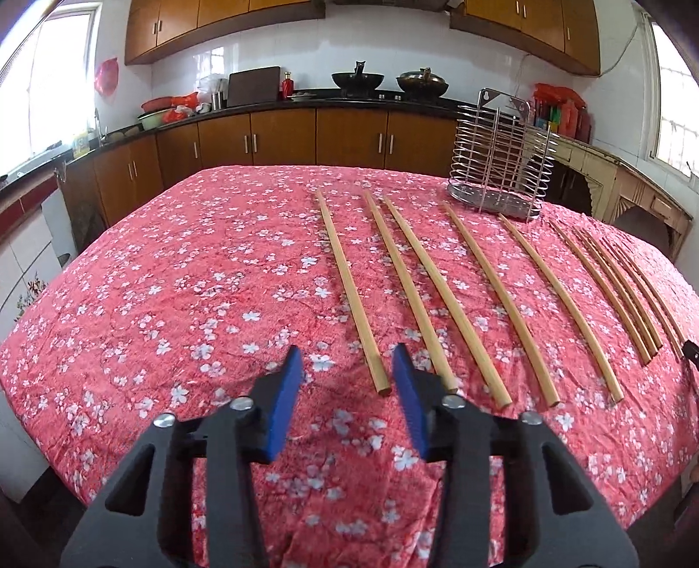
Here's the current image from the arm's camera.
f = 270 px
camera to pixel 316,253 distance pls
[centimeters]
20.7

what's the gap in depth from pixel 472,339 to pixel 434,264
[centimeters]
5.6

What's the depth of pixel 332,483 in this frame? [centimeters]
8.1

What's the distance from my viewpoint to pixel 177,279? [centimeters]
17.3

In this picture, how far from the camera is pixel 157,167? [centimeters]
135.6

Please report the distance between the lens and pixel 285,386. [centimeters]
8.8

